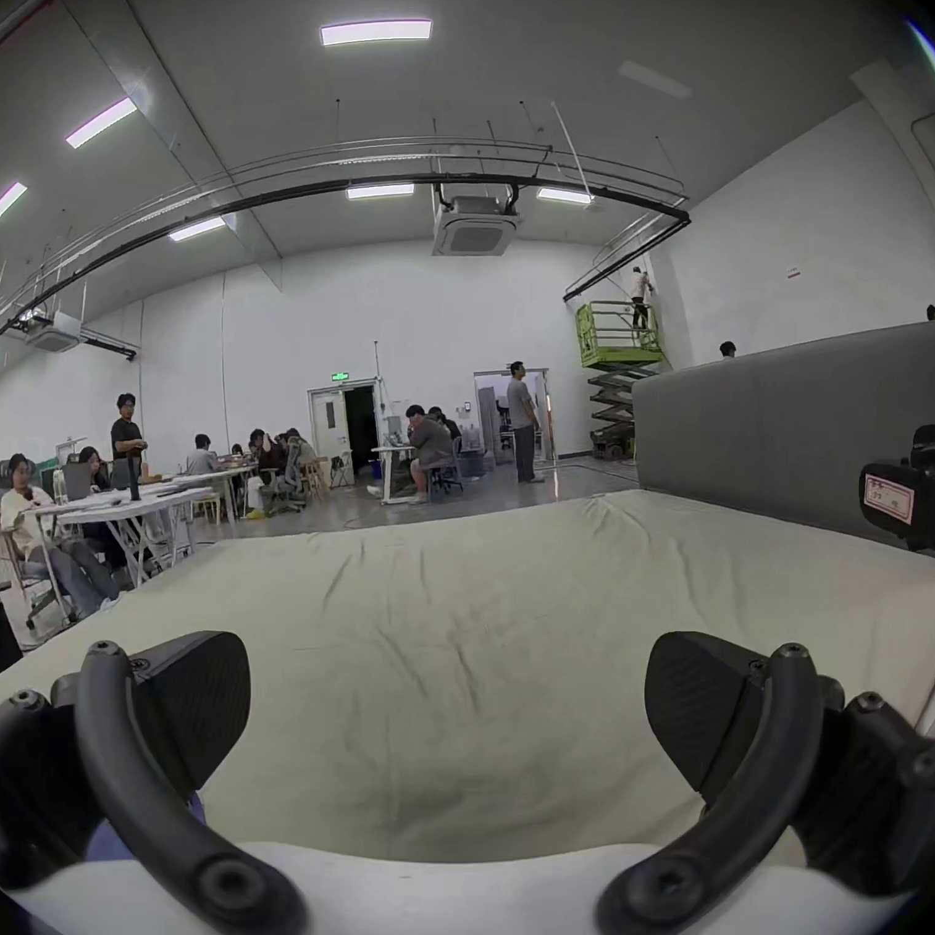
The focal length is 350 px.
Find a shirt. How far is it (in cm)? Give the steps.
Location: (519, 393)
Edge pixels: (516, 379), (522, 427)
Apparent size = sqrt((522 - 516)^2 + (427 - 379)^2) = 48 px
Real size: about 74.0 cm
Depth = focal length * real size / apparent size = 350 * 74.0 / 48 = 539.6 cm
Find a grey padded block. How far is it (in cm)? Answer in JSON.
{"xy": [733, 422], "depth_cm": 90.0}
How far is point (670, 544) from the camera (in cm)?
79.6
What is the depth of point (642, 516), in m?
1.079
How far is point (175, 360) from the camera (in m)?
6.390
